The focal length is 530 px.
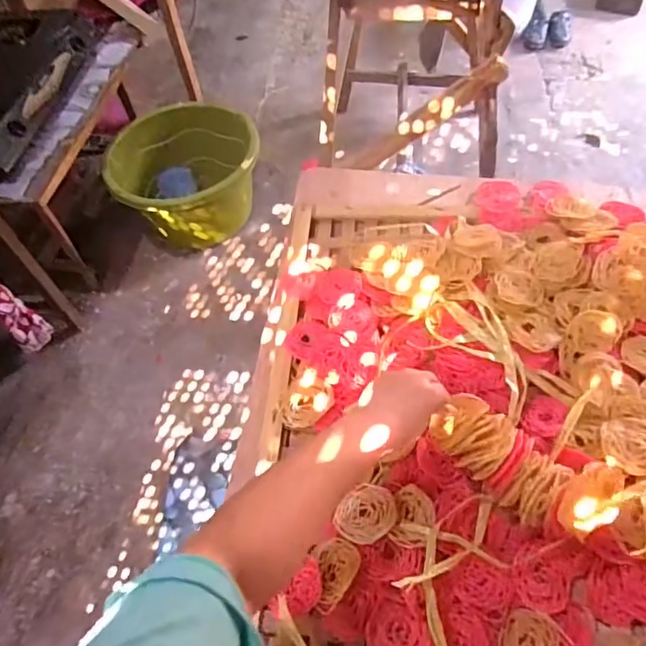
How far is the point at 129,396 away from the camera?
1.60 meters

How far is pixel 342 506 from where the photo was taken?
0.59 meters

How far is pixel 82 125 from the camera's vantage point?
157.2 centimetres

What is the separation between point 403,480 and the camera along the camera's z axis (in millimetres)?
596

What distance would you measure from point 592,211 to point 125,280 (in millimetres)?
1536

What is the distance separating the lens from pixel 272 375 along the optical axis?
2.235 ft

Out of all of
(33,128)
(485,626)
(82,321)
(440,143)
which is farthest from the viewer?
(440,143)

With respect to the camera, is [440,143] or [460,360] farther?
[440,143]

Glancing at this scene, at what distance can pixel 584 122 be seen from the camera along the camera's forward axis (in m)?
2.08

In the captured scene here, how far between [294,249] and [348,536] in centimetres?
41.0

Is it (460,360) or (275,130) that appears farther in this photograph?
(275,130)

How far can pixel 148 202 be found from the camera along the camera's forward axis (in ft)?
5.45

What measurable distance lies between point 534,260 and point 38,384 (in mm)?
1582

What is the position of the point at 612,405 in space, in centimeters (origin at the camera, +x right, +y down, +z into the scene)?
(32.9, 9.4, 60.5)

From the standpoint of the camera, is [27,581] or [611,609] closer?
[611,609]

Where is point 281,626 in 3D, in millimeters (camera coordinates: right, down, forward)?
(-42, 302, 528)

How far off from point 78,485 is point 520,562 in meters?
1.29

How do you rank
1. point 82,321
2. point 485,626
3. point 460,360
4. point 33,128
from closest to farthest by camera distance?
1. point 485,626
2. point 460,360
3. point 33,128
4. point 82,321

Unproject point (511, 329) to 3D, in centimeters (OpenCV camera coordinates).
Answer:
(23.5, 0.8, 66.2)

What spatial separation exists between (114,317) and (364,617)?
4.757 ft

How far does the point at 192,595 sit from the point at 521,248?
613 mm

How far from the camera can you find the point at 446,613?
517mm

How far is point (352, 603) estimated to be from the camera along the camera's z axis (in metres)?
0.54
